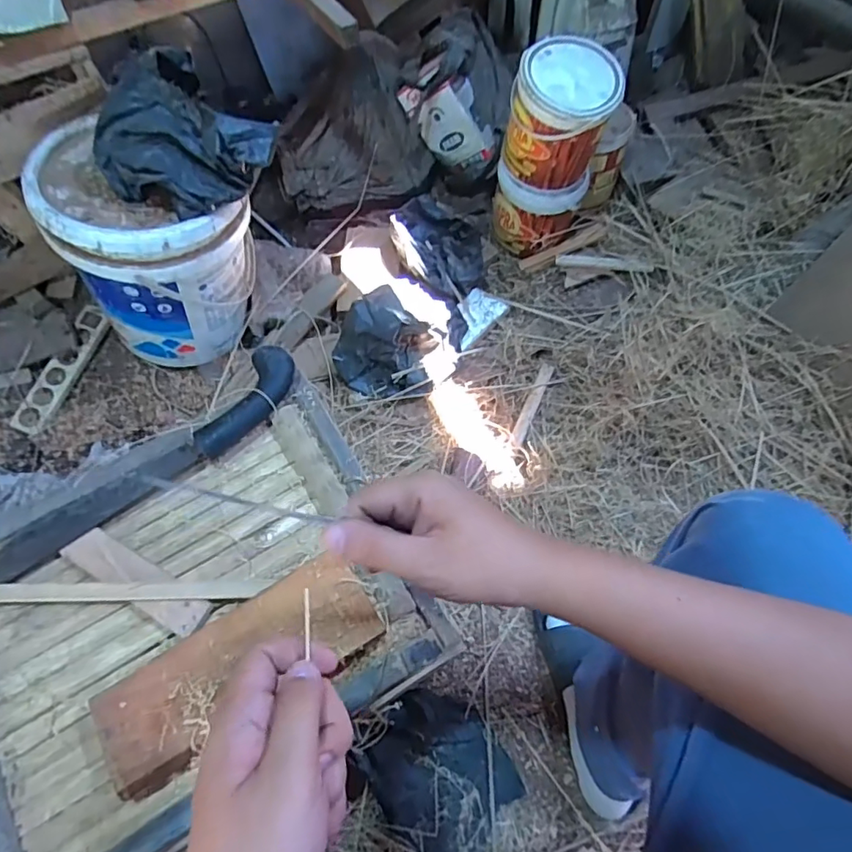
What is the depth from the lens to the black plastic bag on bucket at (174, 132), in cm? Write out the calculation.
Opposite edges: (113, 81), (249, 191)
True span across the view ≈ 24.7 cm
Span in pixels = √((249 - 113)² + (191 - 81)²) = 175 px
Focal length ≈ 530 px
Distance = focal length · true span / span in pixels = 530 · 24.7 / 175 = 74.8 cm
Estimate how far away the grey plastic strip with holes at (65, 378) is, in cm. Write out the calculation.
Opposite edges: (101, 312), (22, 433)
True span across the view ≈ 27.7 cm
Span in pixels = √((101 - 22)² + (433 - 312)²) = 145 px
Distance = focal length · true span / span in pixels = 530 · 27.7 / 145 = 101.2 cm
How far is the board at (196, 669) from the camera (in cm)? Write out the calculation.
Opposite edges: (105, 758), (362, 587)
True span across the view ≈ 25.8 cm
Span in pixels = √((362 - 105)² + (758 - 587)²) = 309 px
Distance = focal length · true span / span in pixels = 530 · 25.8 / 309 = 44.3 cm
